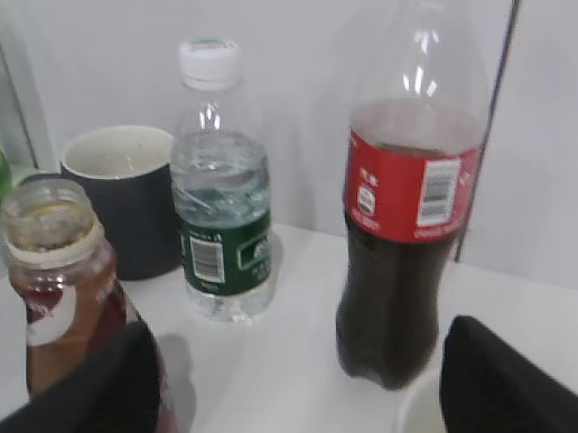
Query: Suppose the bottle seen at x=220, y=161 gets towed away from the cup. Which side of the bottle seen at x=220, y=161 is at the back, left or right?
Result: Left.
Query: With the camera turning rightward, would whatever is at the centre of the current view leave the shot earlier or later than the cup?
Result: Later.
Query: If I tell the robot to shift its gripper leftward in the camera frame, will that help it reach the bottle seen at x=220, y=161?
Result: Yes.
